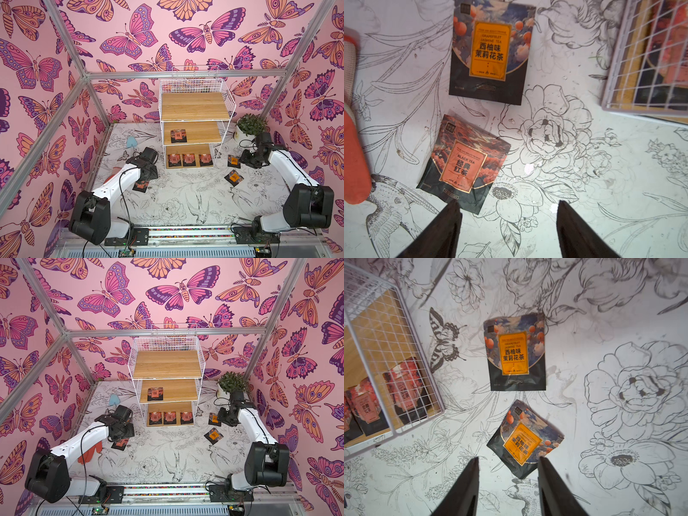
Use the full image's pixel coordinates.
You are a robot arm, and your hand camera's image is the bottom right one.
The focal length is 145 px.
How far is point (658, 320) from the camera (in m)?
0.146
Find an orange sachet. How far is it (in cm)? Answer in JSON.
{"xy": [525, 441], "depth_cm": 19.9}
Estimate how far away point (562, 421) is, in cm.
19.0
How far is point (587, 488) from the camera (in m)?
0.195
